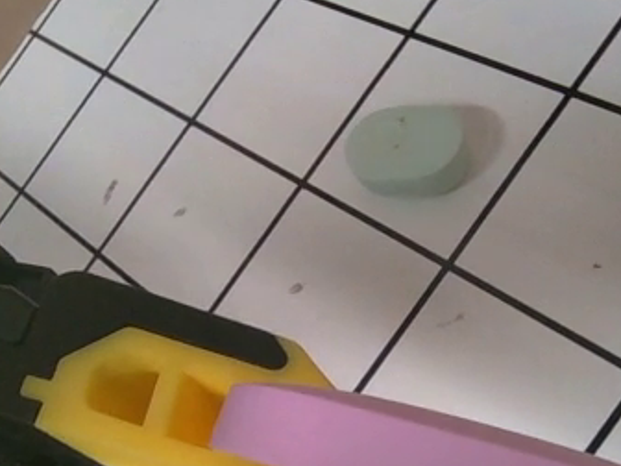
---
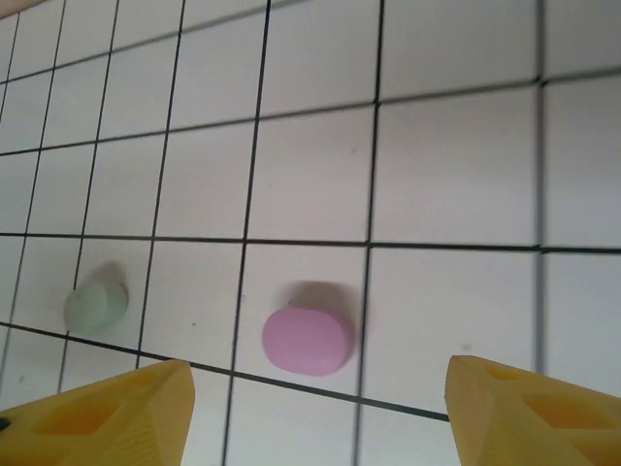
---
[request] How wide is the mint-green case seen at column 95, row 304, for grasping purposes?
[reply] About 5.6cm, judging by the image.
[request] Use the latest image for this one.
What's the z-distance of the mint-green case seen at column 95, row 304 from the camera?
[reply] Around 32.5cm.
